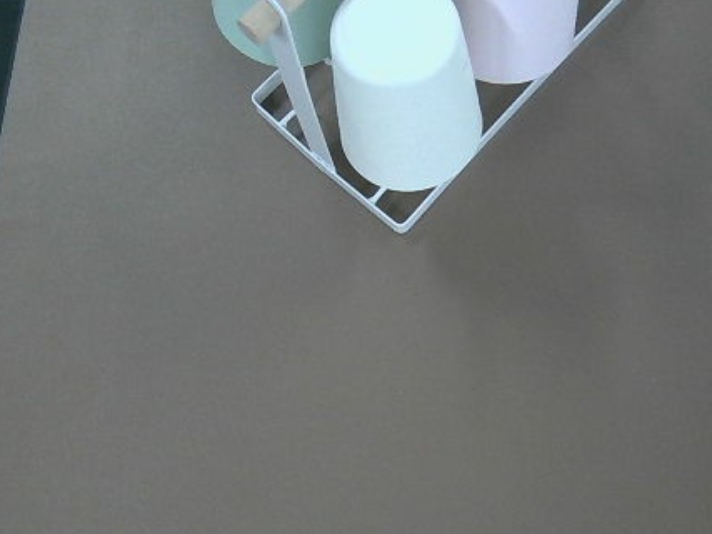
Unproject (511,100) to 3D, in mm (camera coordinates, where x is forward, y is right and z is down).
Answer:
(498, 99, -106)

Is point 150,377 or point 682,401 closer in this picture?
point 682,401

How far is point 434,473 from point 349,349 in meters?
0.09

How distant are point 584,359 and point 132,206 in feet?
0.98

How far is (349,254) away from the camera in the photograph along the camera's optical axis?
48.3 centimetres

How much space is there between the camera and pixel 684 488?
42.5 centimetres

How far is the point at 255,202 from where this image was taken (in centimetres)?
49.8

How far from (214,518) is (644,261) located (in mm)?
298

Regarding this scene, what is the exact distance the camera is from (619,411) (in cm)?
44.0

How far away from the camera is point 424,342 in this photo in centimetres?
46.3

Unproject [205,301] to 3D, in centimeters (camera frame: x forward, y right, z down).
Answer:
(48.4, -9.3, 2.1)

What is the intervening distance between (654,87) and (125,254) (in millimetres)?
350

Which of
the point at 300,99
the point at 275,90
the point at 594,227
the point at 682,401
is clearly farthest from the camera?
the point at 275,90

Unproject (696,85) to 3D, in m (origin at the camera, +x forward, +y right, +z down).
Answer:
(0.488, 0.215, -0.114)

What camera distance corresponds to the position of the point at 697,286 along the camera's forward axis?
45.4 cm

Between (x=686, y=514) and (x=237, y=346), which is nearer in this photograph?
(x=686, y=514)

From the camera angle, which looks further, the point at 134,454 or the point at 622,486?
the point at 134,454

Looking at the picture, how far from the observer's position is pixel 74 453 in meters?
0.47

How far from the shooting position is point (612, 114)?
1.603 ft

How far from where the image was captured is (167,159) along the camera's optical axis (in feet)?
1.68

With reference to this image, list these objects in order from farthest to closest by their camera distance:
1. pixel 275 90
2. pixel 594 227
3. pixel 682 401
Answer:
pixel 275 90, pixel 594 227, pixel 682 401

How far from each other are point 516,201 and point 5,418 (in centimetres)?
33.9

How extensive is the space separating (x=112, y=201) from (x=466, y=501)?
290 mm
